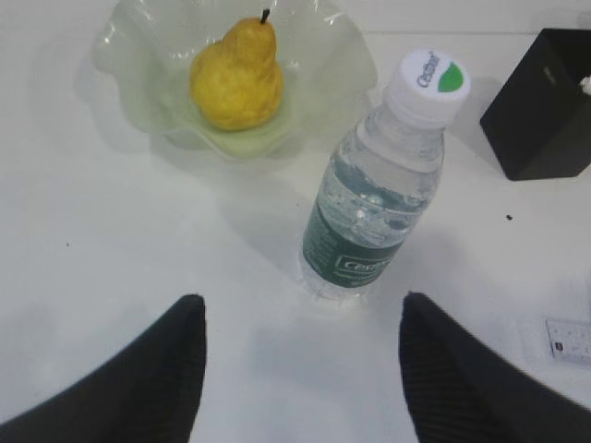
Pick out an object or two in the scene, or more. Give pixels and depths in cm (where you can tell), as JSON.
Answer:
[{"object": "water bottle", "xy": [379, 184]}, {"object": "plate", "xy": [319, 55], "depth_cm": 42.6}]

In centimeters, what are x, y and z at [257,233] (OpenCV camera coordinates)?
(-2.8, 2.0, 32.6)

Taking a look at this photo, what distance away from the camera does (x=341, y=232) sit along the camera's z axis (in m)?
0.241

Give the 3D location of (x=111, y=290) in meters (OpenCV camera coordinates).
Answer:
(-0.117, 0.053, 0.289)

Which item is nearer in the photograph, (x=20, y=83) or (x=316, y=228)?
(x=316, y=228)

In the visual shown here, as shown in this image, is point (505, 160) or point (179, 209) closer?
point (179, 209)

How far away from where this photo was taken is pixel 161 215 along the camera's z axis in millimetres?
324

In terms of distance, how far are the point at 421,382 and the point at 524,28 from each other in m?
0.564

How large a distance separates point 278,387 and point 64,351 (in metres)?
0.126

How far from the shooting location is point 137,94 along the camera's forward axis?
36.8 centimetres

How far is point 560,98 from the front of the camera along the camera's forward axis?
0.345 m

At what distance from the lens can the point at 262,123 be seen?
38.2cm

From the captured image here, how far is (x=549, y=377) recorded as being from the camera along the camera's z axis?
296 millimetres

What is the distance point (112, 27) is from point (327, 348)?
11.98 inches

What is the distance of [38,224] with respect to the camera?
307 mm

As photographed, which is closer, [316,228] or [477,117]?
[316,228]

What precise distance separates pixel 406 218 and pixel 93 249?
0.205 m

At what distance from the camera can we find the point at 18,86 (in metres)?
0.371
